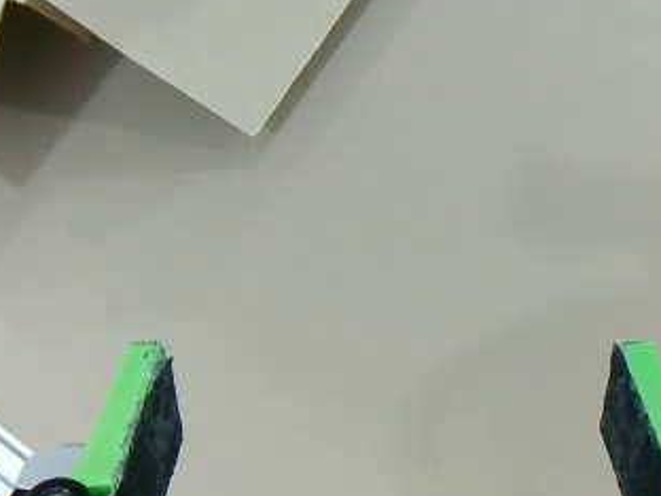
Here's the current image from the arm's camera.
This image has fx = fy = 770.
The point at (153, 160) has a depth from the camera of 39.7 cm.
The z-distance from the camera to the point at (18, 62) is 39.7 cm.
Between the point at (5, 85) and the point at (653, 465), the one that lies farther from the camera is the point at (5, 85).
The picture puts the point at (395, 96) at a depth of 39.0 cm.
The camera is separated from the point at (206, 75) by 34.7 cm.
The point at (405, 28) lies at roughly 38.7 cm from the camera.
Measured in 3D, the distance from the point at (653, 465) to the point at (18, 62) is 39.1 cm.
As the crow flies, the point at (153, 160) to the point at (5, 85) is 9.9 cm.
